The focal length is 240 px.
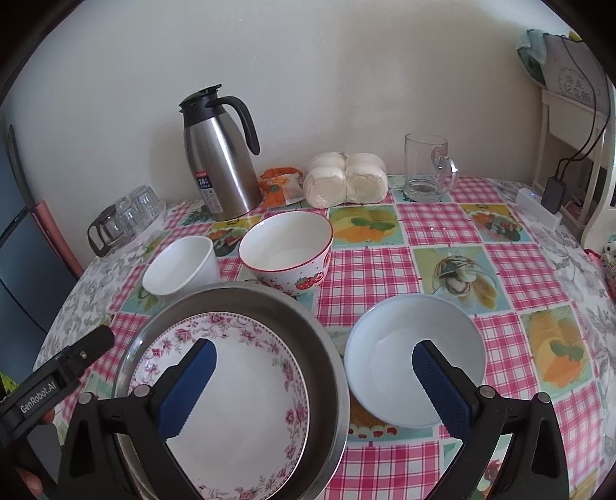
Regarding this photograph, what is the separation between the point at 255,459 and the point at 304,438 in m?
0.06

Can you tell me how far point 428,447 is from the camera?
0.464 feet

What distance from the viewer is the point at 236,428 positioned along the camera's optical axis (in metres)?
0.16

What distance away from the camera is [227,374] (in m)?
0.20

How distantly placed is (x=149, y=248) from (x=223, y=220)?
0.20 metres

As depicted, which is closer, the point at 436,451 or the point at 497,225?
the point at 436,451

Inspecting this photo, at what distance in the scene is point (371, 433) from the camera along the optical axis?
164 mm

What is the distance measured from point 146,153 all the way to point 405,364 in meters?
0.81

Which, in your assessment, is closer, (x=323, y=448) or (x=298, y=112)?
(x=323, y=448)

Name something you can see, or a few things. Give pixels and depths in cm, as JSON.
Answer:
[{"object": "pale blue bowl", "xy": [387, 361], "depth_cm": 18.6}]

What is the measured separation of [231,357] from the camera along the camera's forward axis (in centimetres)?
20.6

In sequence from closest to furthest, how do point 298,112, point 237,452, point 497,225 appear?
point 237,452 → point 497,225 → point 298,112

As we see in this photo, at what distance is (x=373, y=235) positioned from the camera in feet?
1.11

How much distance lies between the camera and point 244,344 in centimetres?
20.5

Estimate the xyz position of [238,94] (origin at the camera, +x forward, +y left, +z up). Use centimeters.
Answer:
(41.6, 17.0, 41.0)

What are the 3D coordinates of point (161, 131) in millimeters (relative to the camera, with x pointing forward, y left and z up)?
(477, 425, 393)

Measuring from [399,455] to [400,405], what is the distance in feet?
0.16

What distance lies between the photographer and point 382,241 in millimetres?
328
